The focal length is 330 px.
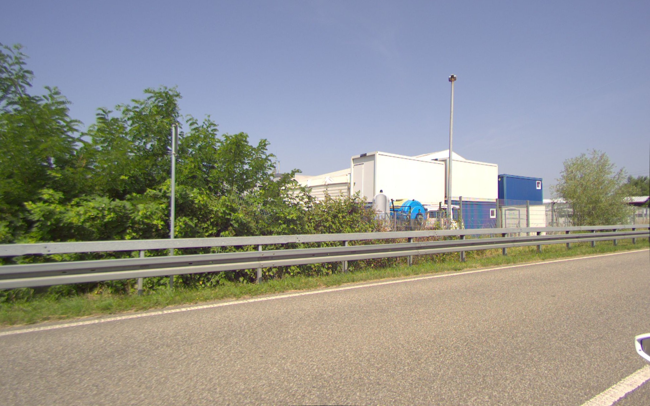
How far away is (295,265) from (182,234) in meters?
2.61

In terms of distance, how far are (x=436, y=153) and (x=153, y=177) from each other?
73.4 ft

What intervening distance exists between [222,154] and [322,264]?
386 cm

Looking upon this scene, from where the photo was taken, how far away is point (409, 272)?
737cm

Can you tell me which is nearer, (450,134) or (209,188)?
(209,188)

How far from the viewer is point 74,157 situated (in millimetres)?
7364

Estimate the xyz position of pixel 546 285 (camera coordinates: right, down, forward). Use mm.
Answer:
(4188, 1470, 6386)

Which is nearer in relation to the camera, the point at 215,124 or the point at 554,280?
the point at 554,280

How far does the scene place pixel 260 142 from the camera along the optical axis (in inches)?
411

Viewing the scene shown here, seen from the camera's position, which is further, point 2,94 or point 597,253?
point 597,253

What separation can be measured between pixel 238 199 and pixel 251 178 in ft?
5.88

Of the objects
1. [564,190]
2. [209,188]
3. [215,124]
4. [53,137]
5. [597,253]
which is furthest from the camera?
[564,190]

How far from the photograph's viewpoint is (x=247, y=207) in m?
7.89

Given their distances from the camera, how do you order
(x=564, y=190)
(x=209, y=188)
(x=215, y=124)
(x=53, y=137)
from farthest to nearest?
(x=564, y=190) → (x=215, y=124) → (x=209, y=188) → (x=53, y=137)

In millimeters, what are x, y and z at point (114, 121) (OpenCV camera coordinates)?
(-5210, -1971, 8152)

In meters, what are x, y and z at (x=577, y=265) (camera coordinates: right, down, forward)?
(6.47, 1.48, 8.63)

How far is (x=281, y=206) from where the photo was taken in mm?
9096

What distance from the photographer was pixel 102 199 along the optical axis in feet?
20.9

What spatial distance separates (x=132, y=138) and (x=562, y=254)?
502 inches

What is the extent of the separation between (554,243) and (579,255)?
380 cm

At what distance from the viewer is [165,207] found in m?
7.22

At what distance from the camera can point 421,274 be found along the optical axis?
23.4ft

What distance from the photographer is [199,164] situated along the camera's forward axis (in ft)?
28.0
